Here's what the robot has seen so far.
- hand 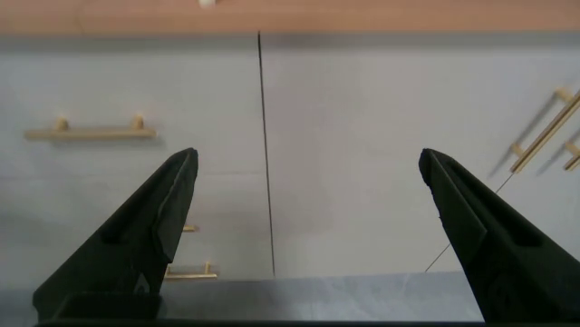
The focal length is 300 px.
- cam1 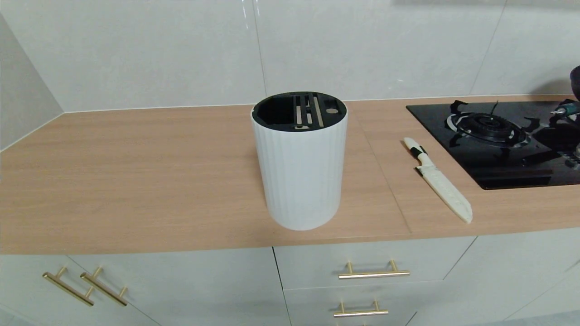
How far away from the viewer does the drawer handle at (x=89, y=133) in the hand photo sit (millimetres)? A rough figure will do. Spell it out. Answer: three hundred fifty millimetres
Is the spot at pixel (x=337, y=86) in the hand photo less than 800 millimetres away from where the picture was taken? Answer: yes
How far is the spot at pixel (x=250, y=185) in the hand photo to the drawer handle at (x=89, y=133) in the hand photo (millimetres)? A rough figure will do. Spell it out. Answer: two hundred twenty-nine millimetres
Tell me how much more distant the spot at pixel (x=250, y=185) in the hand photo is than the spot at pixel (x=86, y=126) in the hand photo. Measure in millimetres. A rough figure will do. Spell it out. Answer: one hundred eighteen millimetres
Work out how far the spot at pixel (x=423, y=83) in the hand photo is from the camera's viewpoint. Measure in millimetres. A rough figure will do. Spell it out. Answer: three hundred thirty-three millimetres
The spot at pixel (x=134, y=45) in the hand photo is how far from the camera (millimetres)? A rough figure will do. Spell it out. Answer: two hundred eighty-one millimetres
